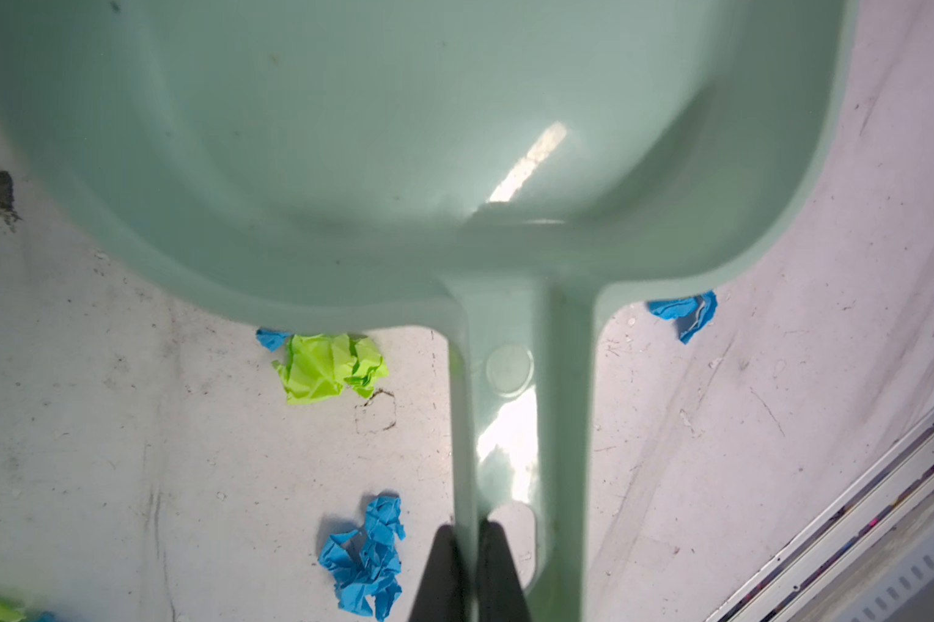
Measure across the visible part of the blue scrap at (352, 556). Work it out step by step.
True size ≈ 4.0 cm
Edges: (321, 554), (400, 560)
Size in the image = √((400 - 321)² + (560 - 554)²) = 79 px
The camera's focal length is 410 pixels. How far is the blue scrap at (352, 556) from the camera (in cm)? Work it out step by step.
Depth = focal length · true size / size in the image = 410 · 4.0 / 79 = 20.8 cm
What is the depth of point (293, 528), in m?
0.210
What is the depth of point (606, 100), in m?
0.101
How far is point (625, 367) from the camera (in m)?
0.214
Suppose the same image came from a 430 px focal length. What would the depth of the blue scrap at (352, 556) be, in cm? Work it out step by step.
Depth = focal length · true size / size in the image = 430 · 4.0 / 79 = 21.8 cm
